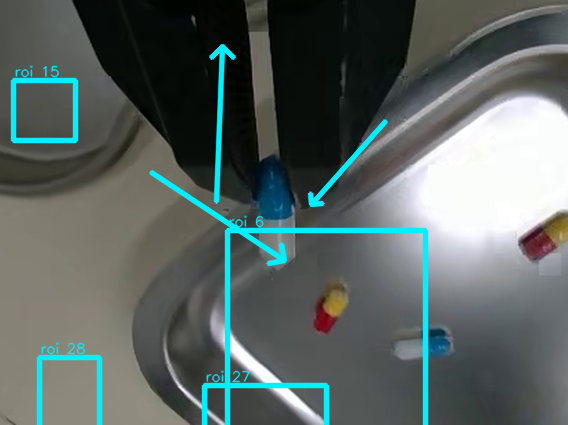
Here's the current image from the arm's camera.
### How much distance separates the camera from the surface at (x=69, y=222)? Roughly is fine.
About 210 millimeters

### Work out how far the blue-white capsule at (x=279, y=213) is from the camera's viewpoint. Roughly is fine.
About 104 millimeters

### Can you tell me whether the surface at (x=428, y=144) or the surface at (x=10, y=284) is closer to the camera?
The surface at (x=428, y=144)

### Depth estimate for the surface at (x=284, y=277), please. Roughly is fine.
About 216 millimeters

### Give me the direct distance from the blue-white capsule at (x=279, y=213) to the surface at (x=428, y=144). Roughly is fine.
About 102 millimeters

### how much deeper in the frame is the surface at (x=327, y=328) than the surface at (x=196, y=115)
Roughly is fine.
About 145 millimeters

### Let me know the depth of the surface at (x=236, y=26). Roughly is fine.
About 77 millimeters

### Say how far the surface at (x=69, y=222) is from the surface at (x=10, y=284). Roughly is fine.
About 43 millimeters

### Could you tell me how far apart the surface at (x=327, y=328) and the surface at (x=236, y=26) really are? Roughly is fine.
About 159 millimeters

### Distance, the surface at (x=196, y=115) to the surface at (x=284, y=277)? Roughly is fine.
About 151 millimeters

